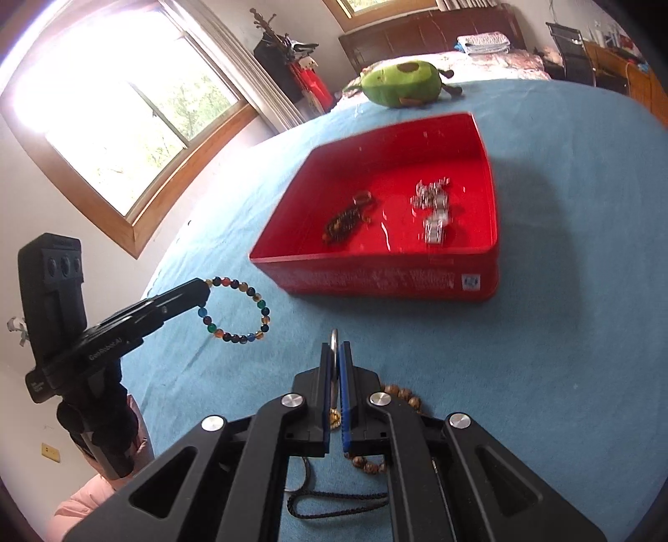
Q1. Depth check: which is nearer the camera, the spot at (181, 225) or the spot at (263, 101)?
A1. The spot at (181, 225) sits closer.

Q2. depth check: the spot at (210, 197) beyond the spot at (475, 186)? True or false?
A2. true

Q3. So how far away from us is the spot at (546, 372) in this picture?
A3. Roughly 13.7 cm.

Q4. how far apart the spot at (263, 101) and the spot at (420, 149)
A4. Roughly 193.7 cm.

